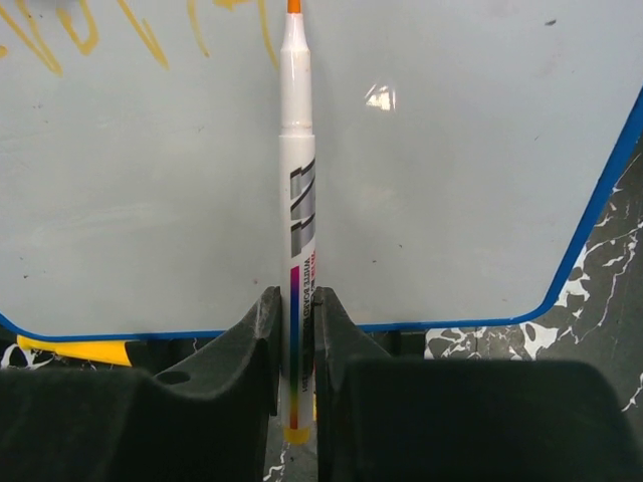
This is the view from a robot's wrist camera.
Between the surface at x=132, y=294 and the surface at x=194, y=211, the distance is 74 millimeters.
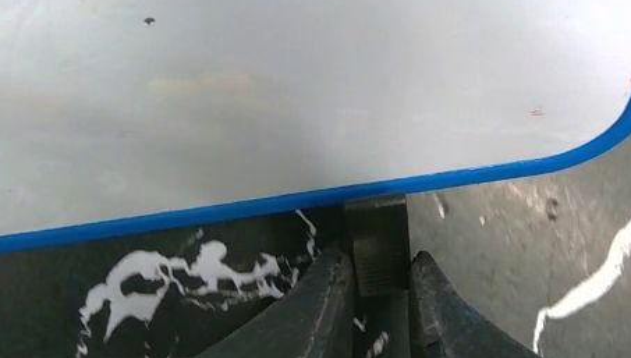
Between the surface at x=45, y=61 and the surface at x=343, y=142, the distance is 57 millimeters.
